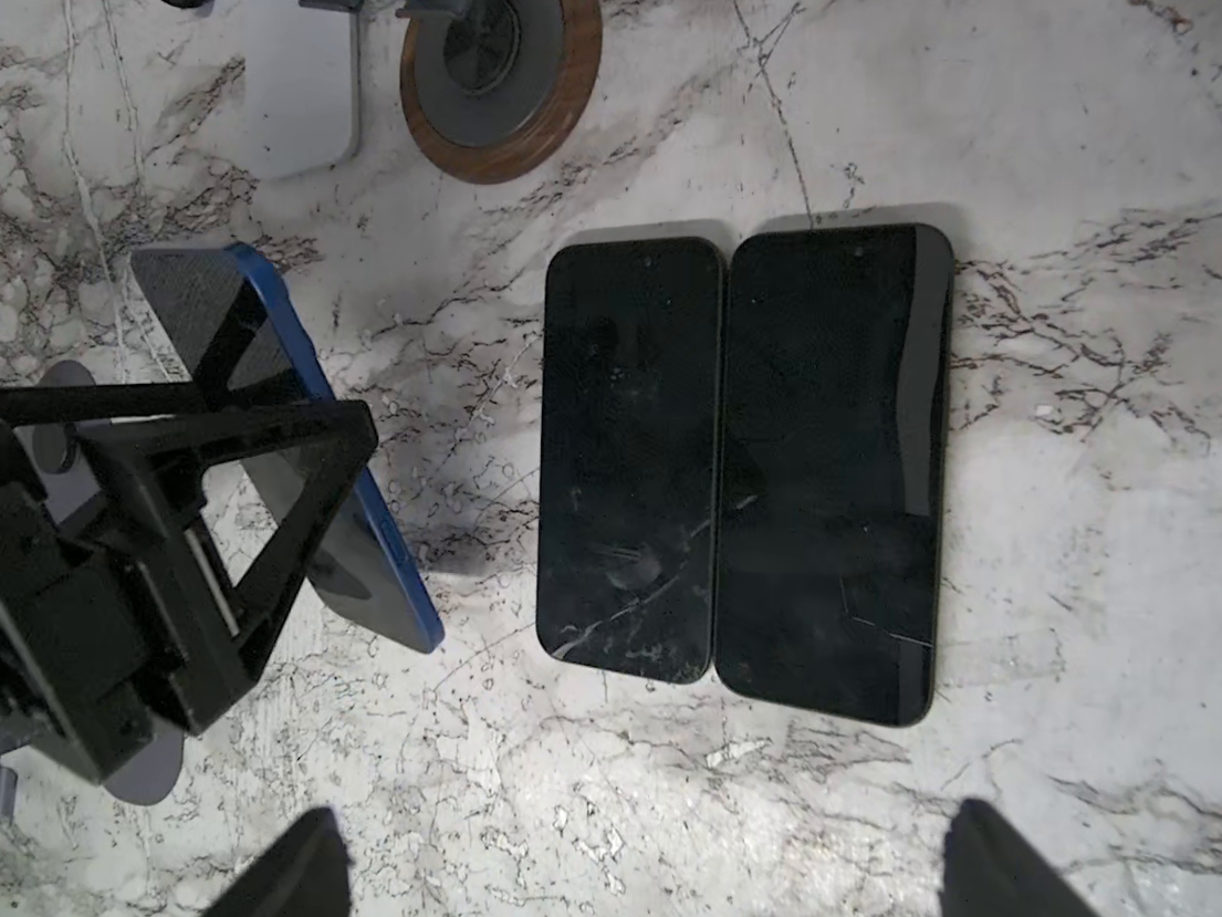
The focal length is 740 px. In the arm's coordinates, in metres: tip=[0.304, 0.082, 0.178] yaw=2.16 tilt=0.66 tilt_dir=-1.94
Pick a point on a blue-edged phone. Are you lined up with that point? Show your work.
Blue-edged phone: at (371, 584)
Spot straight below the gripper: (821, 624)
Offset right in the picture ~ -0.154 m
Offset up in the picture ~ 0.008 m
Picture right, in the arm's axes = (cos(yaw), sin(yaw)) = (cos(2.16), sin(2.16)) = (-0.556, 0.831)
Picture up, in the arm's axes = (-sin(yaw), cos(yaw)) = (-0.831, -0.556)
Move = offset right * picture right + offset up * picture up = -0.154 * (-0.556, 0.831) + 0.008 * (-0.831, -0.556) = (0.079, -0.132) m
Goal = tip + move = (0.304, 0.082) + (0.079, -0.132) = (0.383, -0.050) m
Distance to move = sqrt(0.079**2 + (-0.132)**2) = 0.154 m
Lined up (within 0.02 m)? 0.154 >= 0.02, so no
